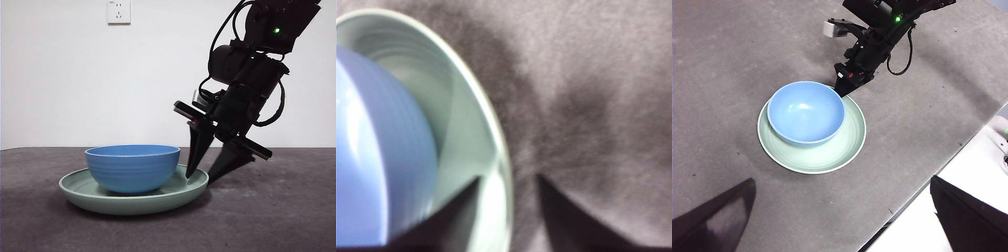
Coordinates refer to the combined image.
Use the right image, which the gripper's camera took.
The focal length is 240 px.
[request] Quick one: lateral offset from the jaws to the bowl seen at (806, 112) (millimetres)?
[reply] 78 millimetres to the left
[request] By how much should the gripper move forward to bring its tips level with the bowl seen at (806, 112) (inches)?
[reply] 14.1 inches
